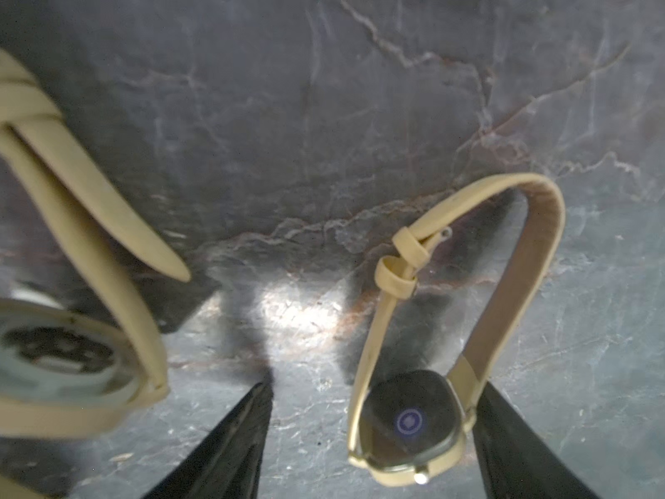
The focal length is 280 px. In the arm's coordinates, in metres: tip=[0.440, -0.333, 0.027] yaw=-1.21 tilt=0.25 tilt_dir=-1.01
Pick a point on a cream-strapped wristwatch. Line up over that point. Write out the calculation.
Cream-strapped wristwatch: pixel (408, 425)
Going straight down, the gripper lands at: (369, 399)
Offset right in the image: about 0.010 m
Offset up in the image: about -0.001 m
Image right, in the arm's axes = (cos(yaw), sin(yaw)) = (cos(-1.21), sin(-1.21)) = (0.353, -0.936)
Image up, in the arm's axes = (-sin(yaw), cos(yaw)) = (0.936, 0.353)
Move = offset right * image right + offset up * image up = 0.010 * (0.353, -0.936) + (-0.001) * (0.936, 0.353) = (0.003, -0.010) m
Target = tip + move = (0.440, -0.333) + (0.003, -0.010) = (0.443, -0.343) m
Length of the move = sqrt(0.003^2 + (-0.010)^2) = 0.010 m
Lined up before moving (within 0.02 m)? 0.010 < 0.02, so yes
